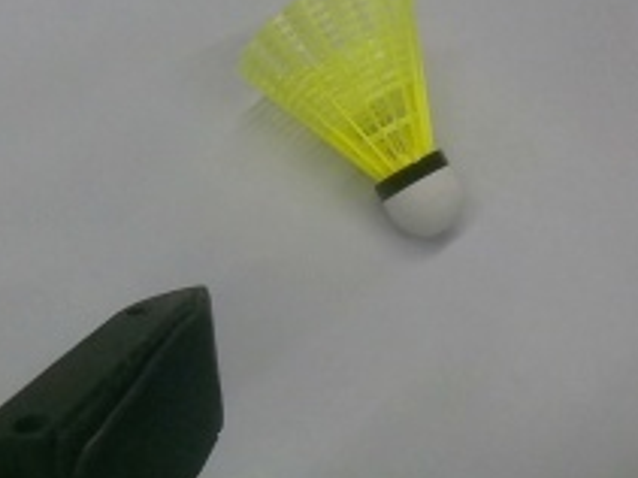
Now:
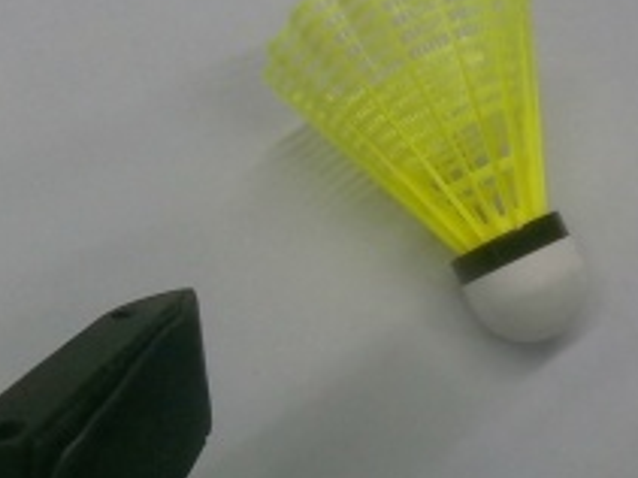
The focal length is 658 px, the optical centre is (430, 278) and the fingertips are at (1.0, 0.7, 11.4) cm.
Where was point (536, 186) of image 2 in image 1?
[426, 133]
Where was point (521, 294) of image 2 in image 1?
[421, 205]
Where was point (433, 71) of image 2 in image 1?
[353, 64]
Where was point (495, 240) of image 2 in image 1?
[401, 170]
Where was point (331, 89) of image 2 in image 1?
[287, 78]
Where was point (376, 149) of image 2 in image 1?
[320, 116]
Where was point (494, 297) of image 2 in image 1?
[403, 208]
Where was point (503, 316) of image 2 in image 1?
[409, 220]
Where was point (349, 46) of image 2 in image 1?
[298, 51]
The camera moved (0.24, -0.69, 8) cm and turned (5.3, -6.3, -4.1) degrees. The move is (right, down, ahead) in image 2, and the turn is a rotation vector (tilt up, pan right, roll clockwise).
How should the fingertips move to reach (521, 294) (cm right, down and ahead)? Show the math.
Same point in image 1: (421, 205)
Lens distortion: small
Corrected for the turn = (421, 205) rotated by (-5.3, 6.3, 4.1) degrees = (496, 268)
Disparity in y = 268 − 294 = -26 px
Pixels from centre = 268 − 278 = -10 px
Depth = (focal length × move down − pixels from centre × move ahead) / disparity = (658 × (-0.69) − (-10) × 8) / (-26) = (-454.02 − (-80)) / (-26) = -374.02 / (-26) = 14.4 cm
Right of the camera = (x − centre x) × depth / focal length = (521 − 430) × 14.4 / 658 = 2.0 cm
Down from the camera = (y − centre y) × depth / focal length = (294 − 278) × 14.4 / 658 = 0.4 cm
From the fingertips = (right, down, depth) − fingertips = (2.0, 0.4, 14.4) − (1.0, 0.7, 11.4) = (1.0, -0.3, 3.0) cm
Between the fingers? no
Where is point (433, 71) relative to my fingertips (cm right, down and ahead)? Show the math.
Same point in image 1: (353, 64)
Lens distortion: small
Corrected for the turn = (353, 64) rotated by (-5.3, 6.3, 4.1) degrees = (440, 128)
Disparity in y = 128 − 71 = 57 px
Pixels from centre = 128 − 278 = -150 px
Depth = (focal length × move down − pixels from centre × move ahead) / disparity = (658 × (-0.69) − (-150) × 8) / 57 = (-454.02 − (-1200)) / 57 = 745.98 / 57 = 13.1 cm
Right of the camera = (x − centre x) × depth / focal length = (433 − 430) × 13.1 / 658 = 0.1 cm
Down from the camera = (y − centre y) × depth / focal length = (71 − 278) × 13.1 / 658 = -4.1 cm
From the fingertips = (right, down, depth) − fingertips = (0.1, -4.1, 13.1) − (1.0, 0.7, 11.4) = (-0.9, -4.8, 1.7) cm
Between the fingers? no
